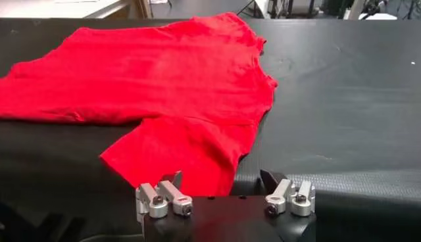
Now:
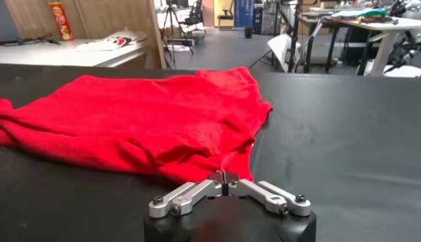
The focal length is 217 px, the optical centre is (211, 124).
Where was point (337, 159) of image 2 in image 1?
[308, 79]
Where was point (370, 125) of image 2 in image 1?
[334, 56]
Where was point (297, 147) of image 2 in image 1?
[280, 73]
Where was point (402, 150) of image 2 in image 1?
[353, 71]
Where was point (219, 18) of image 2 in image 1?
out of view
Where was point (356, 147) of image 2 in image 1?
[322, 71]
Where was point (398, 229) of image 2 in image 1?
[340, 112]
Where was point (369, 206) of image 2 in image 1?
[326, 103]
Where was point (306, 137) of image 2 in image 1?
[287, 66]
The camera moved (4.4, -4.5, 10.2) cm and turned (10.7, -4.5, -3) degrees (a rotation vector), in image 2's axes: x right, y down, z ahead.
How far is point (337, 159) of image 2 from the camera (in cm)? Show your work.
Match in image 1: (308, 79)
Lens distortion: small
Without the rotation = (308, 79) rotated by (-10.7, 4.5, 3) degrees = (328, 125)
Parallax in y = 125 - 159 = -34 px
Pixels from centre = 125 - 124 = 1 px
Depth = (focal length * move down - pixels from centre * move ahead) / parallax = (217 * (-4.5) - 1 * 10.2) / (-34) = (-976.5 - 10.2) / (-34) = -986.7 / (-34) = 29.0 cm
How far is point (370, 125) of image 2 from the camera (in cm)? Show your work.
Match in image 1: (334, 56)
Lens distortion: small
Without the rotation = (334, 56) rotated by (-10.7, 4.5, 3) degrees = (355, 103)
Parallax in y = 103 - 125 = -22 px
Pixels from centre = 103 - 124 = -21 px
Depth = (focal length * move down - pixels from centre * move ahead) / parallax = (217 * (-4.5) - (-21) * 10.2) / (-22) = (-976.5 - (-214.2)) / (-22) = -762.3 / (-22) = 34.6 cm
